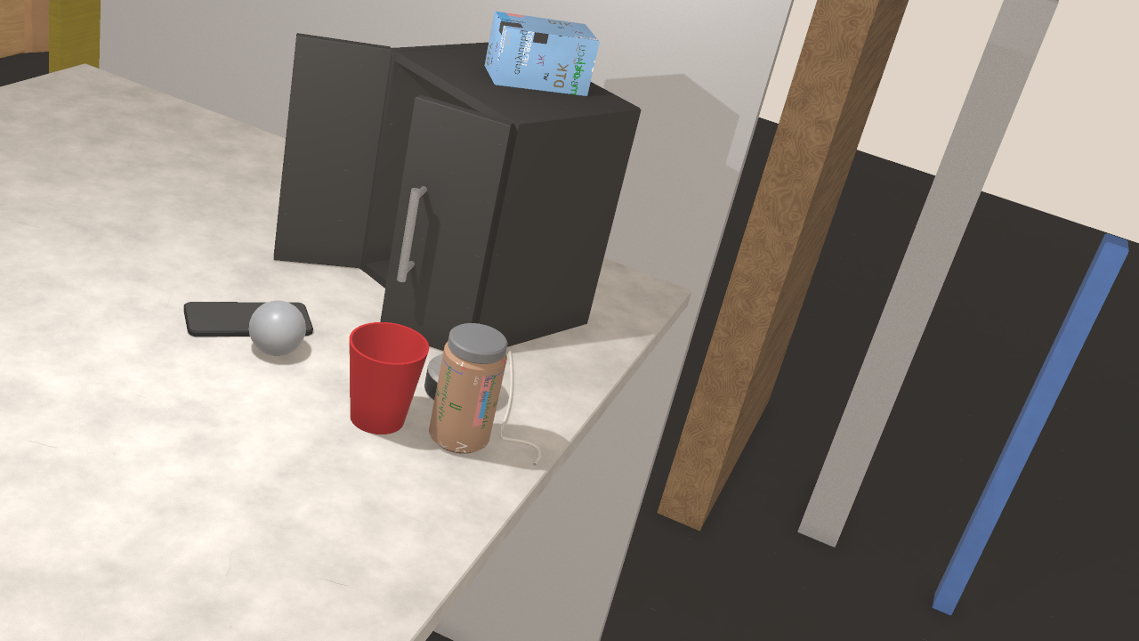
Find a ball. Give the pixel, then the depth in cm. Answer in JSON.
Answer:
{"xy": [277, 328], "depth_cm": 140.5}

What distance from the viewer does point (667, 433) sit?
10.582 feet

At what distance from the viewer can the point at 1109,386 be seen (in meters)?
4.06

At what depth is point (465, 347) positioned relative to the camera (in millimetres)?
1288

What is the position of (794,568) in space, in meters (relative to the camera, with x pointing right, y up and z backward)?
(0.533, -0.587, -2.832)

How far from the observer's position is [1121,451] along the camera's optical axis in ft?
12.06

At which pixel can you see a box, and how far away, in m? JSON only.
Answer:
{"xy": [541, 53], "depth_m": 1.484}

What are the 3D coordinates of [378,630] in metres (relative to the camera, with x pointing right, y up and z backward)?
(-0.174, -0.283, -1.092)

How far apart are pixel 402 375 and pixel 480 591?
43.91 inches

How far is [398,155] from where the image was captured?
63.48 inches

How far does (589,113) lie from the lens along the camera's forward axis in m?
1.47

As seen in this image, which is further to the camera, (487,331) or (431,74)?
(431,74)

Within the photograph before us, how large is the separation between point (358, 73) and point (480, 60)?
160 mm

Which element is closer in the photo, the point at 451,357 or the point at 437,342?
the point at 451,357

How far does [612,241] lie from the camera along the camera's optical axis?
1921 mm

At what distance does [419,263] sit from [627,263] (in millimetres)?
521

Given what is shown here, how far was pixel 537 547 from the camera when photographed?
7.296 ft

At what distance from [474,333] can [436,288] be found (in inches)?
7.68

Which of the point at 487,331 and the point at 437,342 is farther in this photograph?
the point at 437,342
